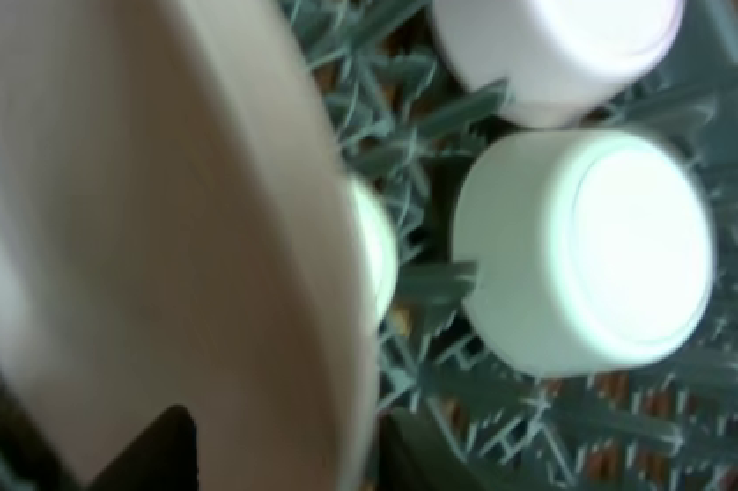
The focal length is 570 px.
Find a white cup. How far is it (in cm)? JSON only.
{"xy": [559, 4], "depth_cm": 21.2}
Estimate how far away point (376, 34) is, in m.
0.244
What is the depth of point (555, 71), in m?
0.224
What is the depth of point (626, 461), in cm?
30.3
